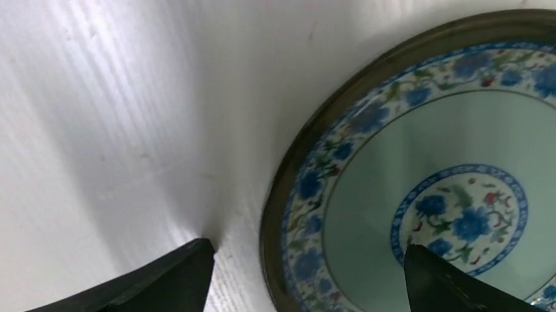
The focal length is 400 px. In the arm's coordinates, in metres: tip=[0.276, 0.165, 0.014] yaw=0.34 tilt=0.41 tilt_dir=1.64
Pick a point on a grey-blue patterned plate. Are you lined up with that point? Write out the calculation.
Grey-blue patterned plate: pixel (463, 203)
Where the gripper would land: (306, 250)
Gap right in the picture ≈ 0.058 m
Gap up in the picture ≈ 0.018 m
Picture right, in the arm's axes = (cos(yaw), sin(yaw)) = (cos(0.34), sin(0.34)) = (0.943, 0.333)
Picture up, in the arm's axes = (-sin(yaw), cos(yaw)) = (-0.333, 0.943)
Move = gap right × picture right + gap up × picture up = 0.058 × (0.943, 0.333) + 0.018 × (-0.333, 0.943) = (0.049, 0.036) m
Target = tip + move = (0.276, 0.165) + (0.049, 0.036) = (0.325, 0.201) m
Distance to move = √(0.049² + 0.036²) = 0.061 m
Lined up (within 0.02 m)? 0.061 ≥ 0.02, so no
